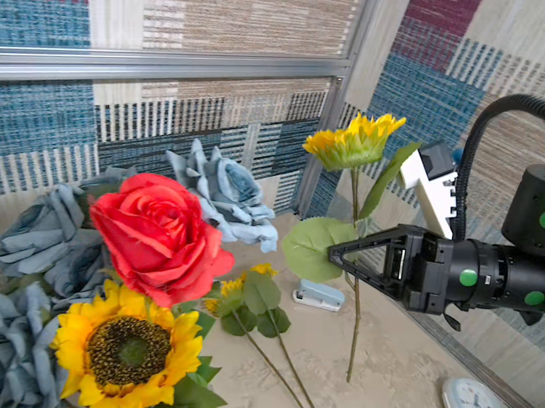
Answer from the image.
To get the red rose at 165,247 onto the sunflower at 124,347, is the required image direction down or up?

Down

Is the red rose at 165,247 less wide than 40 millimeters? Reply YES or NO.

NO

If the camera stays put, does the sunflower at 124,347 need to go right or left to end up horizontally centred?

Right

